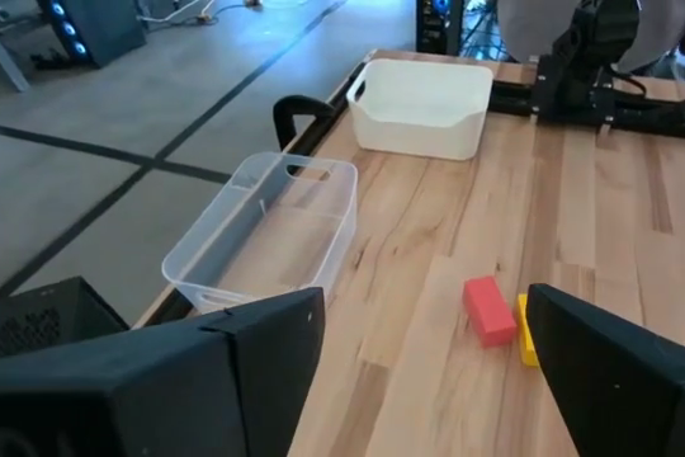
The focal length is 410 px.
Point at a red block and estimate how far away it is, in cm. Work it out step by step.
Pixel: (490, 316)
Edges: (472, 280), (504, 343)
Apparent size = √((504 − 472)² + (343 − 280)²) = 71 px
Physical size ≈ 6.7 cm
Depth = focal length × physical size ÷ apparent size = 410 × 6.7 ÷ 71 = 38.7 cm
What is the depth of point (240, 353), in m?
0.067
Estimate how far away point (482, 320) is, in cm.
38.2
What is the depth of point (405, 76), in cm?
65.2
